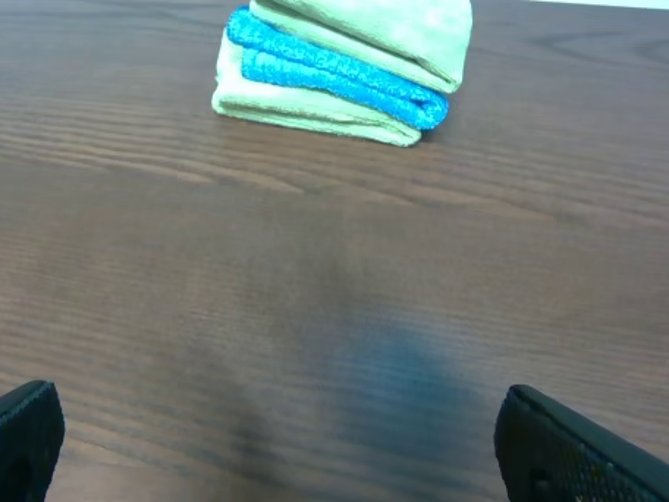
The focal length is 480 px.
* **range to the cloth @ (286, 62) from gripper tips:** 27 cm
